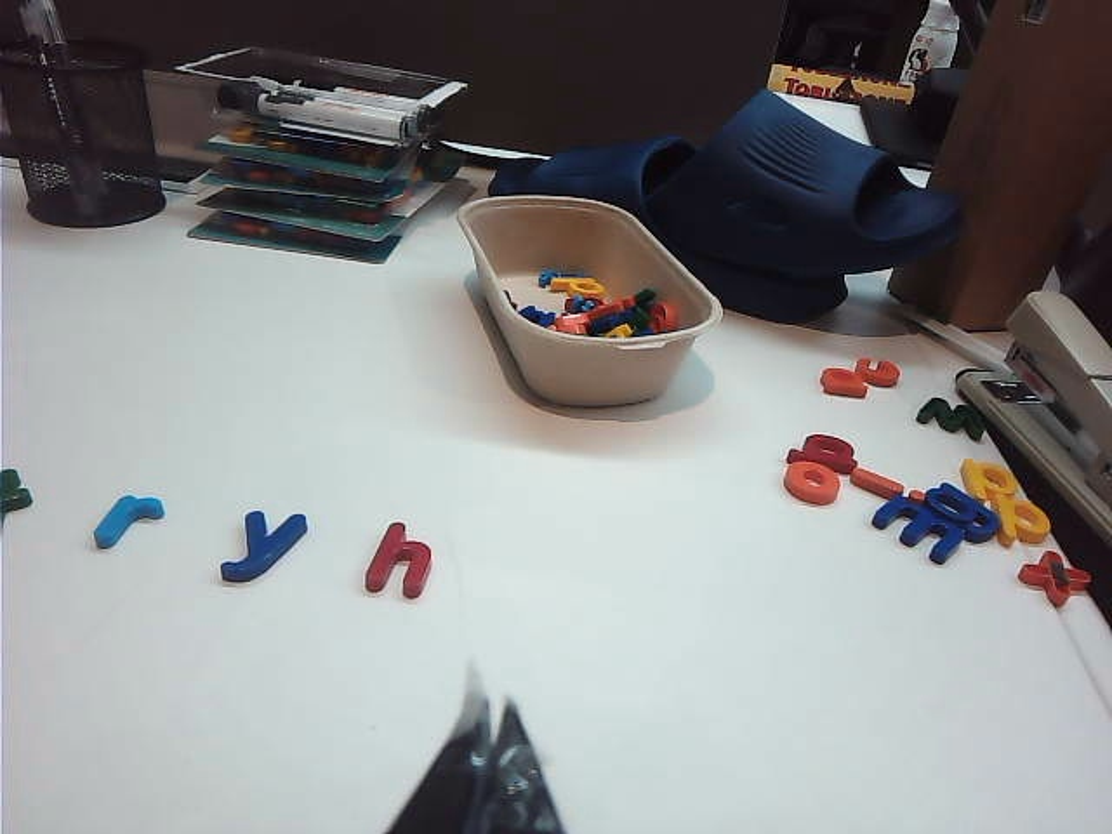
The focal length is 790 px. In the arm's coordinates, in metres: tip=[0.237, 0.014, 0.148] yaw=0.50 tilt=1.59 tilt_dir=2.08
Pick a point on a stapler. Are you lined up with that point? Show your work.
Stapler: at (1052, 400)
Spot straight below the gripper: below the image
Offset right in the image ≈ 0.260 m
Offset up in the image ≈ 0.297 m
Image right, in the arm's axes = (cos(yaw), sin(yaw)) = (cos(0.50), sin(0.50)) = (0.878, 0.479)
Image up, in the arm's axes = (-sin(yaw), cos(yaw)) = (-0.479, 0.878)
Move = offset right * image right + offset up * image up = 0.260 * (0.878, 0.479) + 0.297 * (-0.479, 0.878) = (0.086, 0.385) m
Goal = tip + move = (0.237, 0.014) + (0.086, 0.385) = (0.323, 0.399) m
Distance to move = sqrt(0.086^2 + 0.385^2) = 0.394 m
Lined up (within 0.02 m)? 0.394 >= 0.02, so no
